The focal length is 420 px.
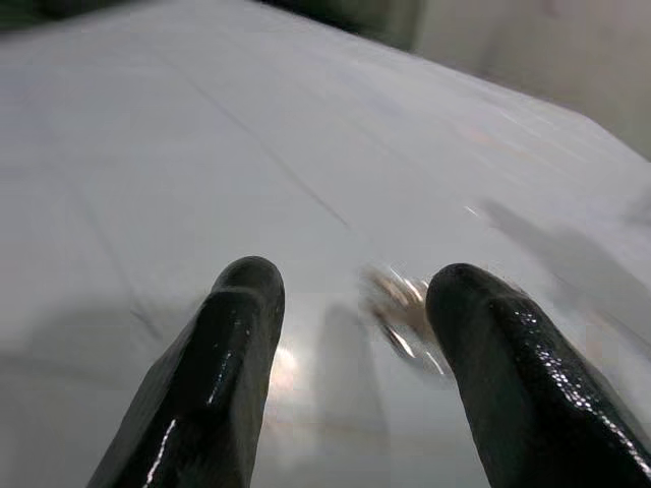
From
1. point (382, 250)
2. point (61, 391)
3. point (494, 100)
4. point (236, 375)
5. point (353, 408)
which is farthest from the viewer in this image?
point (494, 100)

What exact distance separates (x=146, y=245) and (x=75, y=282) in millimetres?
30

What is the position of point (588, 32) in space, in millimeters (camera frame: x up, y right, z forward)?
(523, 643, 1010)

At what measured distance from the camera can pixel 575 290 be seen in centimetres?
23.8

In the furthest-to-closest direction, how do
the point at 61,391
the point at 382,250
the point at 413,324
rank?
the point at 382,250 → the point at 413,324 → the point at 61,391

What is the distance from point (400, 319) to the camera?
6.72 inches

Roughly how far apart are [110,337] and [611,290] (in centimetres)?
27.2

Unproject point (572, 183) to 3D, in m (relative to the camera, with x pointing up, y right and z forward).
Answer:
(0.060, 0.246, 0.412)

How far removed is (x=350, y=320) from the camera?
16.3 cm

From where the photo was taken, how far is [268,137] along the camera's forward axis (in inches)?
10.88

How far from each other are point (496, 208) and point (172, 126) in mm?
227

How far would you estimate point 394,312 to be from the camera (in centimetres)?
17.3

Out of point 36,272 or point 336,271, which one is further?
point 336,271

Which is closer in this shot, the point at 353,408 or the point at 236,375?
the point at 236,375

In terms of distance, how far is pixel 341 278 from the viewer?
18.1 centimetres

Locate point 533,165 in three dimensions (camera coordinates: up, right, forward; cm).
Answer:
(8.1, 21.1, 42.3)

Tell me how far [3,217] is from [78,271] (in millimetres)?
40

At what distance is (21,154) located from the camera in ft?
0.604

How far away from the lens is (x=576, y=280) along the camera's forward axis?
24.8cm

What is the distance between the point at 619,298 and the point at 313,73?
0.350 m

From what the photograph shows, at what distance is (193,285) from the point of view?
15.5 centimetres

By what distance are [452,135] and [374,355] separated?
0.320 metres

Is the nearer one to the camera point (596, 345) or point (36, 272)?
point (36, 272)
